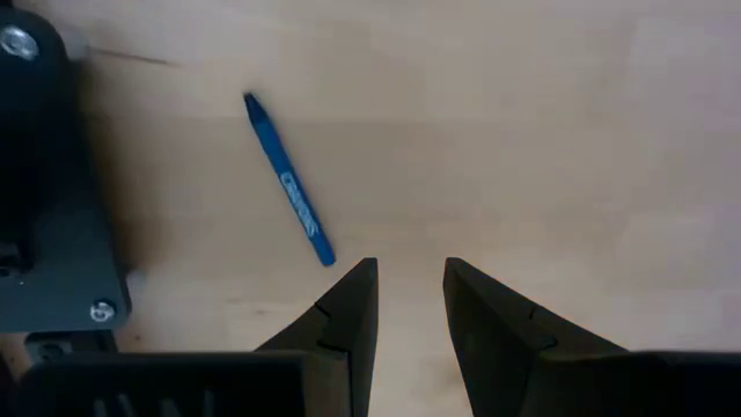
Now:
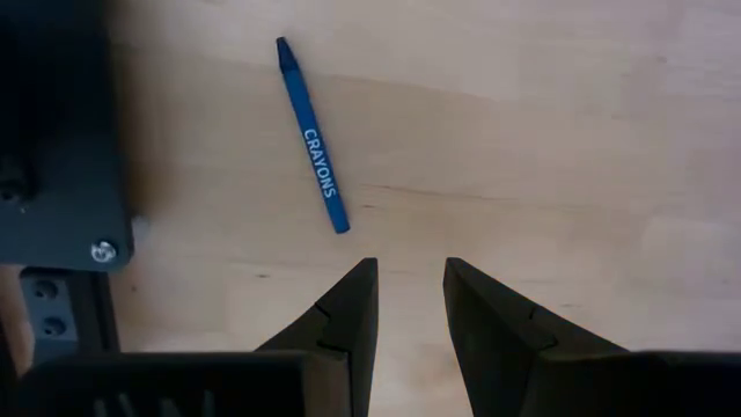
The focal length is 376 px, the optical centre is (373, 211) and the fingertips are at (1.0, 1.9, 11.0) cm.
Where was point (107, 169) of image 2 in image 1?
[96, 236]
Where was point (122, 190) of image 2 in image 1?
[113, 251]
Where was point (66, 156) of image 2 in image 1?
[56, 228]
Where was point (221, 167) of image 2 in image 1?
[206, 217]
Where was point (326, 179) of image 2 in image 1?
[307, 217]
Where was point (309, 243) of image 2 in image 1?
[299, 278]
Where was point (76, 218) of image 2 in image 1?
[73, 283]
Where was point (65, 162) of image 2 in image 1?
[56, 234]
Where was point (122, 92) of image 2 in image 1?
[103, 158]
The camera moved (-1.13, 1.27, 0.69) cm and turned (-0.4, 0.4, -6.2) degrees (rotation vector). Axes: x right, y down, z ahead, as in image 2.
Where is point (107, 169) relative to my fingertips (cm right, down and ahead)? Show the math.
Match in image 1: (96, 236)
Lens distortion: small
With the camera's turn undone = (96, 236) rotated by (0.4, -0.4, 6.2) degrees = (91, 203)
Parallax in y = 203 - 169 = 34 px
Pixels from centre = 203 - 211 = -8 px
Depth = (focal length * move down - pixels from centre * move ahead) / parallax = (376 * 1.27 - (-8) * 0.69) / 34 = (477.52 - (-5.52)) / 34 = 483.04 / 34 = 14.2 cm
Right of the camera: about -10.2 cm
Down from the camera: about -1.6 cm
Offset = (right, down, depth) - fingertips = (-10.2, -1.6, 14.2) - (1.0, 1.9, 11.0) = (-11.2, -3.5, 3.2) cm
Would the fingertips close on that exact spot? no
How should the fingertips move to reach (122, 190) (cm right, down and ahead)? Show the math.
Match in image 1: (113, 251)
Lens distortion: small
With the camera's turn undone = (113, 251) rotated by (0.4, -0.4, 6.2) degrees = (107, 220)
Parallax in y = 220 - 190 = 30 px
Pixels from centre = 220 - 211 = 9 px
Depth = (focal length * move down - pixels from centre * move ahead) / parallax = (376 * 1.27 - 9 * 0.69) / 30 = (477.52 - 6.21) / 30 = 471.31 / 30 = 15.7 cm
Right of the camera = (x - centre x) * depth / focal length = (122 - 373) * 15.7 / 376 = -10.5 cm
Down from the camera = (y - centre y) * depth / focal length = (190 - 211) * 15.7 / 376 = -0.9 cm
Offset = (right, down, depth) - fingertips = (-10.5, -0.9, 15.7) - (1.0, 1.9, 11.0) = (-11.5, -2.8, 4.7) cm
Would the fingertips close on that exact spot? no
